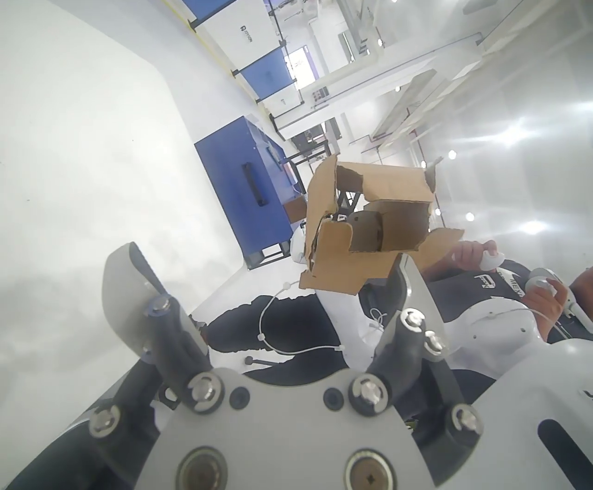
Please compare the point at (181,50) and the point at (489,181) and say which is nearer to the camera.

point at (181,50)

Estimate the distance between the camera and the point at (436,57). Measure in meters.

4.37

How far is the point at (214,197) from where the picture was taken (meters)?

0.63

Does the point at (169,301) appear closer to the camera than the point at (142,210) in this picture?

Yep.

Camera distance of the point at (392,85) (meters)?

5.01

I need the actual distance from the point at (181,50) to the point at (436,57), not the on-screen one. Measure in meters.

5.13

